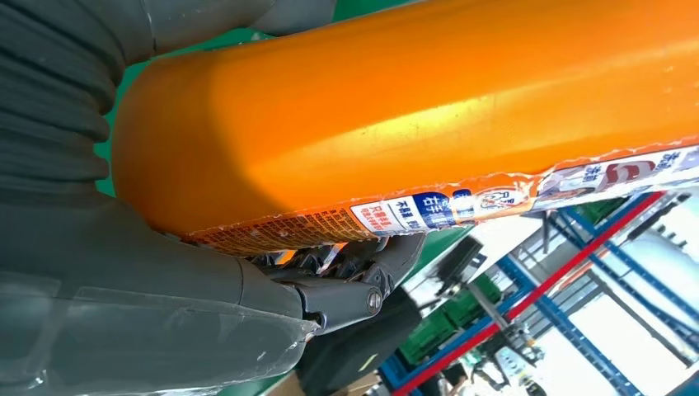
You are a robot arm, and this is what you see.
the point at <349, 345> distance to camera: 0.61 meters.
